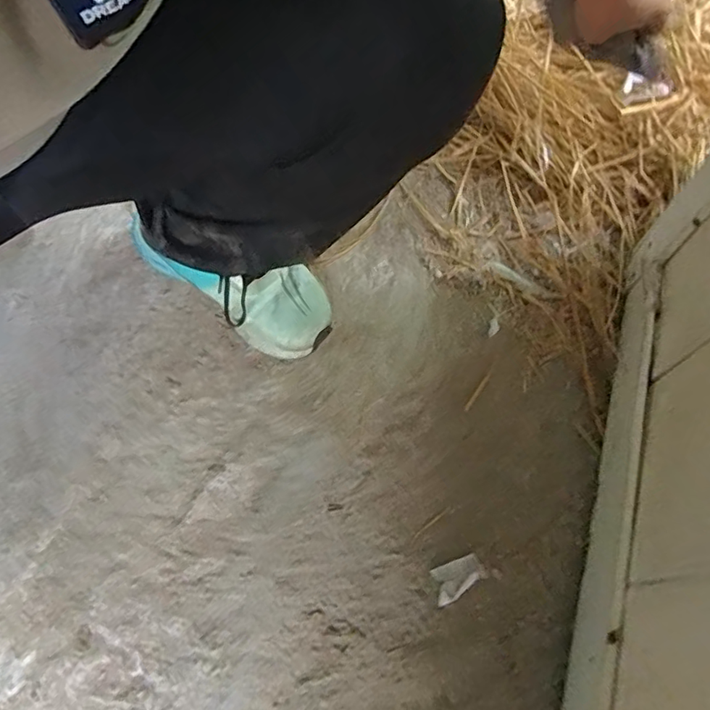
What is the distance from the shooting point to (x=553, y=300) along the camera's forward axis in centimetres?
66.8

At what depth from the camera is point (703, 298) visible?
72.7cm

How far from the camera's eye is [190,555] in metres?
0.54

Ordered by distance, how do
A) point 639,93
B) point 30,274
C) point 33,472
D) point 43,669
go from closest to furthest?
point 43,669 → point 33,472 → point 30,274 → point 639,93

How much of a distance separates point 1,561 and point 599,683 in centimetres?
56.8

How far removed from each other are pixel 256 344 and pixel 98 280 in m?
0.24

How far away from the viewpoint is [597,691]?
41.2 cm

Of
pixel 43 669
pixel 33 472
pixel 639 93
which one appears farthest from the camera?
pixel 639 93

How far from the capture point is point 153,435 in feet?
1.96

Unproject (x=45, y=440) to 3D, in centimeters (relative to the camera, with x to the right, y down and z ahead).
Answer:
(-35.1, 9.7, 58.9)

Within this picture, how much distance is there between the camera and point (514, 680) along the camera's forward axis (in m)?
0.49

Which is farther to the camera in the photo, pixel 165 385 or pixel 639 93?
pixel 639 93

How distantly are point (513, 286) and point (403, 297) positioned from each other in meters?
0.14

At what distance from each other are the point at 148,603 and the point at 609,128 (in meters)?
0.87

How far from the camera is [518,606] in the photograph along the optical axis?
515 millimetres

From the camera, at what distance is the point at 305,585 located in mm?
524

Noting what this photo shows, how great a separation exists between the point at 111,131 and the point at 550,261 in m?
0.55

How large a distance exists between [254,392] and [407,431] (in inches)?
7.35

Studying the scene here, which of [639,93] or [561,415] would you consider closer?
[561,415]

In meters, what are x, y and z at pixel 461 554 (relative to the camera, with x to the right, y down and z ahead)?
(0.111, 0.207, 0.538)

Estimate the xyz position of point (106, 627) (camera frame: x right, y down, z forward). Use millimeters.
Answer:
(-242, 266, 506)

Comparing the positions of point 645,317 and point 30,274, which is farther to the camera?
point 30,274

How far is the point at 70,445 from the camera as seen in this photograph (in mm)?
587
